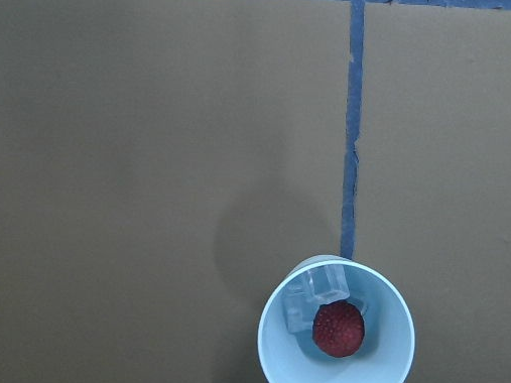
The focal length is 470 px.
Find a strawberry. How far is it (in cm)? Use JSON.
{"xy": [338, 325], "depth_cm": 28.8}
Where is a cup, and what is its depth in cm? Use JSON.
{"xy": [376, 374], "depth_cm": 25.5}
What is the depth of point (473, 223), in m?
0.32
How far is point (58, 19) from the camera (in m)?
0.31
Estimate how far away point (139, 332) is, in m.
0.31
